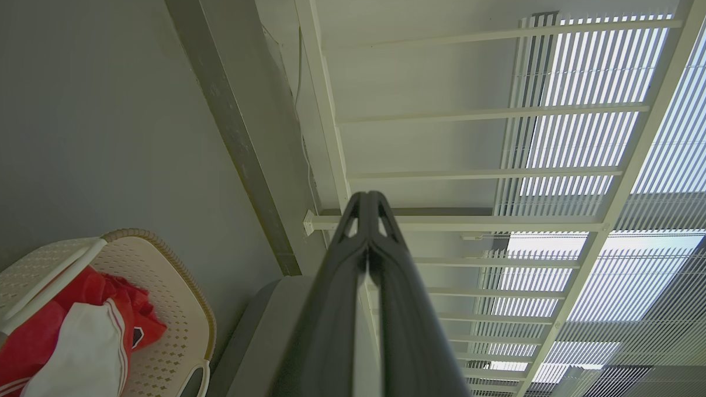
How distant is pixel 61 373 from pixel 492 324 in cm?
142.7

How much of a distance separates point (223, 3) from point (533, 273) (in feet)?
4.334

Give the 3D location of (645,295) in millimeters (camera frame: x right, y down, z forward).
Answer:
(1289, 431, 1190)

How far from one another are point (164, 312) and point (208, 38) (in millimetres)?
534

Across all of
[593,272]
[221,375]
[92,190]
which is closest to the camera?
[92,190]

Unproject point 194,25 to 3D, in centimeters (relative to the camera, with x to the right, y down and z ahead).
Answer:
(-32.6, -35.5, 55.9)

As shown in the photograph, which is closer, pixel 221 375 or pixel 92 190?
pixel 92 190

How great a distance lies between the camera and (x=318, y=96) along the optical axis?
0.742m

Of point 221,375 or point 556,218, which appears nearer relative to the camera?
point 221,375

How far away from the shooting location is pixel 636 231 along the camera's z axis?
1.035 meters

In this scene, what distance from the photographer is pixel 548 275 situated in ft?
3.558

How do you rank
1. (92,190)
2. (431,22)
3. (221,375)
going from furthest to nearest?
(431,22)
(221,375)
(92,190)

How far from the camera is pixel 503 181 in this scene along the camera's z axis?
0.909 metres

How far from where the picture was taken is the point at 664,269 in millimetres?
1096

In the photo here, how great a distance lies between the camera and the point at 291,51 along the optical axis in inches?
35.41

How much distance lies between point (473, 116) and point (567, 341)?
143.8 centimetres

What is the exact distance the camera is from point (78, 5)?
0.390 m

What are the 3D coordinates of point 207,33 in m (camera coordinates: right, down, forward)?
(-0.302, -0.342, 0.567)

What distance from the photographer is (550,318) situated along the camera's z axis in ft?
3.766

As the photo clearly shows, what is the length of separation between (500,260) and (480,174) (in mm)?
431

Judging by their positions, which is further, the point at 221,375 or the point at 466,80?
the point at 466,80

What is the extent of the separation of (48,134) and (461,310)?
4.685 ft

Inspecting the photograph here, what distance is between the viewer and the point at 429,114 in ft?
2.444
